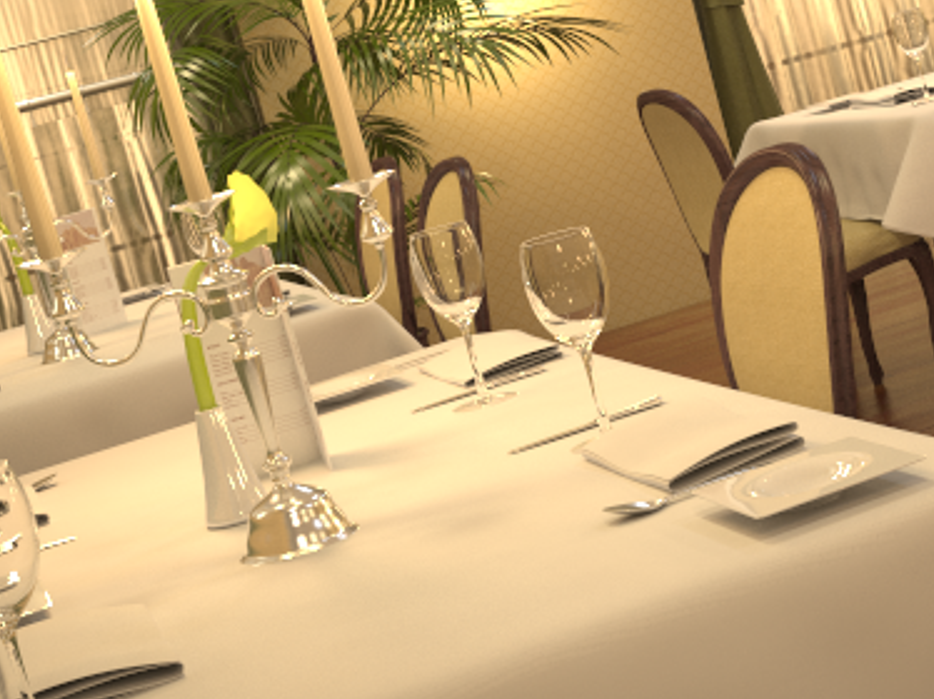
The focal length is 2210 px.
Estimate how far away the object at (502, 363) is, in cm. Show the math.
Edge pixels: (424, 374), (552, 341)
True size ≈ 18.5 cm
Size in the image = √((552 − 424)² + (374 − 341)²) = 132 px
Distance = focal length × true size ÷ size in the image = 2210 × 18.5 ÷ 132 = 309.7 cm
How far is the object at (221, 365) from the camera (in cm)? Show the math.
Edge pixels: (189, 263), (265, 479)
True size ≈ 27.6 cm
Size in the image = √((265 − 189)² + (479 − 263)²) = 229 px
Distance = focal length × true size ÷ size in the image = 2210 × 27.6 ÷ 229 = 266.4 cm
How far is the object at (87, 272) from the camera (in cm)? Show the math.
Edge pixels: (78, 210), (107, 331)
True size ≈ 28.3 cm
Size in the image = √((107 − 78)² + (331 − 210)²) = 124 px
Distance = focal length × true size ÷ size in the image = 2210 × 28.3 ÷ 124 = 504.4 cm
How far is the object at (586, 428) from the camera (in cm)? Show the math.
Edge pixels: (511, 452), (662, 399)
True size ≈ 17.8 cm
Size in the image = √((662 − 511)² + (452 − 399)²) = 160 px
Distance = focal length × true size ÷ size in the image = 2210 × 17.8 ÷ 160 = 245.9 cm
